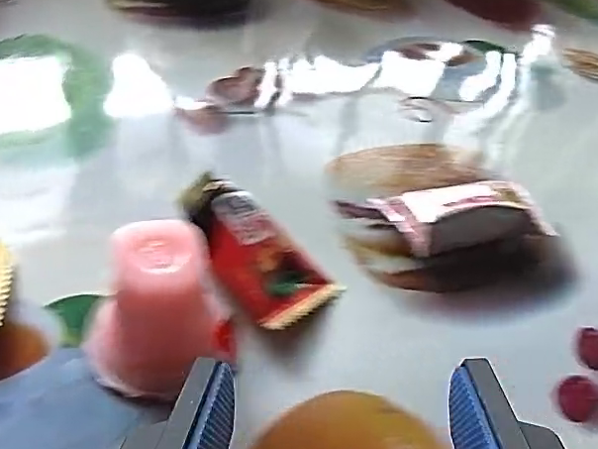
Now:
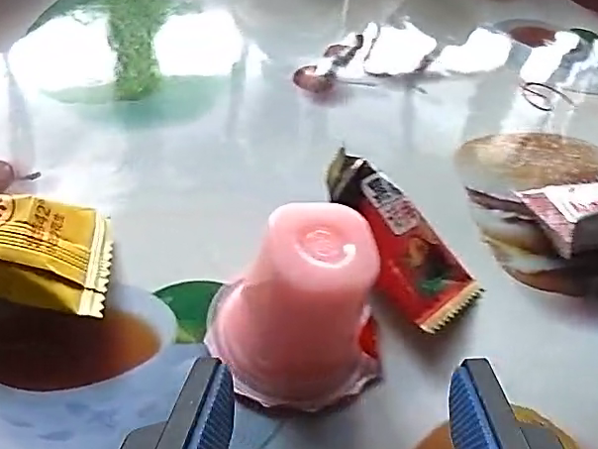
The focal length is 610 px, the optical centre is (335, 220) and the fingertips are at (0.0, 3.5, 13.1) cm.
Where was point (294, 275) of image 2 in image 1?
[132, 282]
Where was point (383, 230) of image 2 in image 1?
[228, 241]
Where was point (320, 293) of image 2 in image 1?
[153, 297]
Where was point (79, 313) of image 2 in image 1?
out of view
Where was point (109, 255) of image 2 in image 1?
[9, 275]
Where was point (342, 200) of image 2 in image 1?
[193, 217]
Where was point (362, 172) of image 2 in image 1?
[219, 191]
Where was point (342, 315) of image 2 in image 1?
[189, 317]
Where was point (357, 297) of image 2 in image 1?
[190, 300]
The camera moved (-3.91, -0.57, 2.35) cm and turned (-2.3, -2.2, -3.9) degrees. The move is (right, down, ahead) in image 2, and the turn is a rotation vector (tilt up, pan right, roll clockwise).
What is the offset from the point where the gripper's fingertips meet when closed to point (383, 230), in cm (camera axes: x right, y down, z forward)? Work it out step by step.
Same point in image 1: (228, 241)
Lens distortion: small
Corrected for the turn = (228, 241) rotated by (2.3, 2.2, 3.9) degrees = (252, 210)
Parallax in x = 252 − 383 = -131 px
Pixels from centre = 252 − 335 = -83 px
Depth = (focal length × move right − pixels from centre × move ahead) / parallax = (610 × (-3.91) − (-83) × 2.35) / (-131) = (-2385.1 − (-195.05)) / (-131) = -2190.05 / (-131) = 16.7 cm
Right of the camera = (x − centre x) × depth / focal length = (383 − 335) × 16.7 / 610 = 1.3 cm
Down from the camera = (y − centre y) × depth / focal length = (230 − 220) × 16.7 / 610 = 0.3 cm
From the fingertips = (right, down, depth) − fingertips = (1.3, 0.3, 16.7) − (0.0, 3.5, 13.1) = (1.3, -3.2, 3.6) cm
Between the fingers? no
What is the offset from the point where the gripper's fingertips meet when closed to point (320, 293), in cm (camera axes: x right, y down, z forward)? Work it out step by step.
Same point in image 1: (153, 297)
Lens distortion: small
Corrected for the turn = (153, 297) rotated by (2.3, 2.2, 3.9) degrees = (175, 260)
Parallax in x = 175 − 320 = -145 px
Pixels from centre = 175 − 335 = -160 px
Depth = (focal length × move right − pixels from centre × move ahead) / parallax = (610 × (-3.91) − (-160) × 2.35) / (-145) = (-2385.1 − (-376)) / (-145) = -2009.1 / (-145) = 13.9 cm
Right of the camera = (x − centre x) × depth / focal length = (320 − 335) × 13.9 / 610 = -0.3 cm
Down from the camera = (y − centre y) × depth / focal length = (293 − 220) × 13.9 / 610 = 1.7 cm
From the fingertips = (right, down, depth) − fingertips = (-0.3, 1.7, 13.9) − (0.0, 3.5, 13.1) = (-0.3, -1.8, 0.8) cm
Between the fingers? maybe
